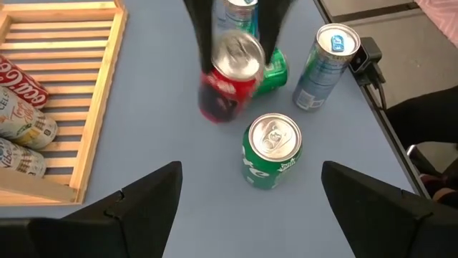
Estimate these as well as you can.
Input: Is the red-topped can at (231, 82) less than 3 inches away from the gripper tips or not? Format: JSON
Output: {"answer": false}
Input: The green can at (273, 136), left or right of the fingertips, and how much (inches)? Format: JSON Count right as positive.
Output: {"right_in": 1.3}
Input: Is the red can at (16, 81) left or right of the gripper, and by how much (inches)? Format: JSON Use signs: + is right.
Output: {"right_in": -12.7}
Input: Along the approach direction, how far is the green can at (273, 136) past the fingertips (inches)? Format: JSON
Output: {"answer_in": 5.3}
